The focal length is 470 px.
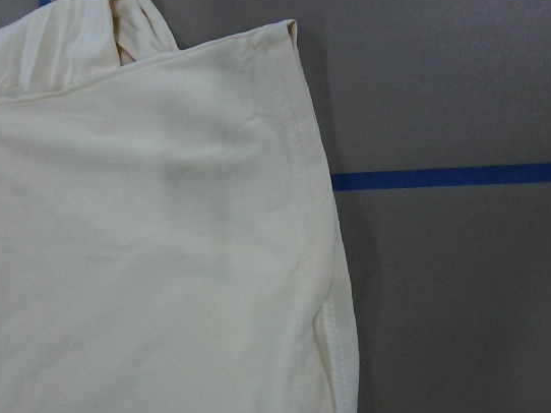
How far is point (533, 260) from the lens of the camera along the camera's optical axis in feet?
0.789

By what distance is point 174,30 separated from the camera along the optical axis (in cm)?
30.8

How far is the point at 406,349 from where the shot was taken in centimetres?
25.8

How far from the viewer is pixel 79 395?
312mm

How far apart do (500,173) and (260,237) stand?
0.137m

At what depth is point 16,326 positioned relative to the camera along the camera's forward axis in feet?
1.068

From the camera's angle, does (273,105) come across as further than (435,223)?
Yes

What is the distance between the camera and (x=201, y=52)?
0.287 metres

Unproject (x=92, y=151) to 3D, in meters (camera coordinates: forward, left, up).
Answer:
(0.311, 0.119, 0.036)

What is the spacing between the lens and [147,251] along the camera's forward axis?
297 mm

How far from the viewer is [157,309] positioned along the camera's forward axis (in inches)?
11.60

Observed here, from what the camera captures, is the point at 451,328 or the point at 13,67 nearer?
the point at 451,328

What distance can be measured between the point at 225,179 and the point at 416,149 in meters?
0.113

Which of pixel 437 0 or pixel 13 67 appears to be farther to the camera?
pixel 13 67

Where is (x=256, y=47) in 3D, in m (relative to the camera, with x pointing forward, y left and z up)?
(0.284, 0.011, 0.096)

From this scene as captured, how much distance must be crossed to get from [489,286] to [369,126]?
0.108 metres

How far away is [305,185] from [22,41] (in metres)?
0.223

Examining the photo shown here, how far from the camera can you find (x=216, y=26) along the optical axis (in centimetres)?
29.7

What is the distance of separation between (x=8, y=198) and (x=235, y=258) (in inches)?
6.63

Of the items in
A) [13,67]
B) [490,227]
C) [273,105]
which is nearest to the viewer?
[490,227]

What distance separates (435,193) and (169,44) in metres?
0.189

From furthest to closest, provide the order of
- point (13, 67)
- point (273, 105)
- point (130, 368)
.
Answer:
point (13, 67) > point (130, 368) > point (273, 105)

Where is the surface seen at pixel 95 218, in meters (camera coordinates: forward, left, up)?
(0.309, 0.116, -0.008)
